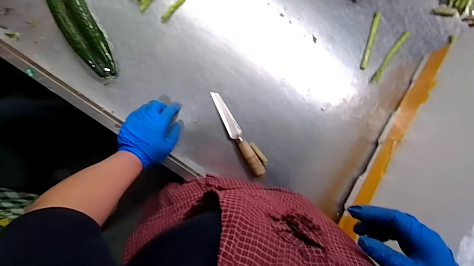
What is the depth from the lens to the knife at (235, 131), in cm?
64.6
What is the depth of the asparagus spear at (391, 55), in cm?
71.0
